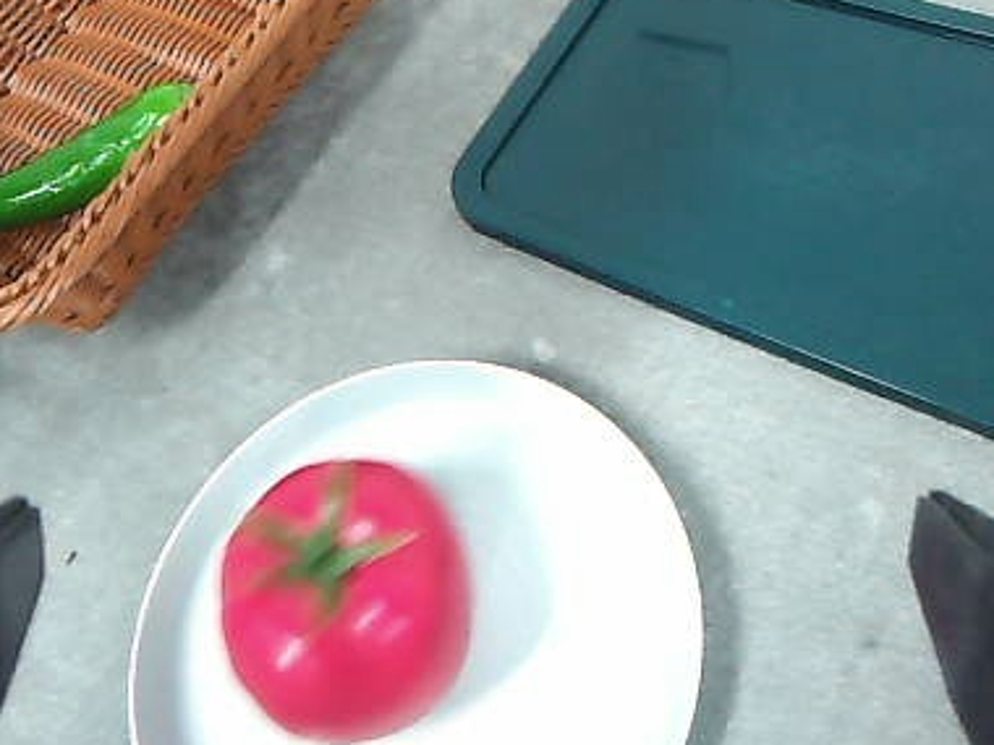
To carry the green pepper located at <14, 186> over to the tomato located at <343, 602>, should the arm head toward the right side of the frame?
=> yes
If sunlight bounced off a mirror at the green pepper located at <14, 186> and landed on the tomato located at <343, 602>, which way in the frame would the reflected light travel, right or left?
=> right
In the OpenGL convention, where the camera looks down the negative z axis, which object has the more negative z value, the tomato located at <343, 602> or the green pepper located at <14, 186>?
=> the green pepper
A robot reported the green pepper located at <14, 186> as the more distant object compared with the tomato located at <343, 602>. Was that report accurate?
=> yes
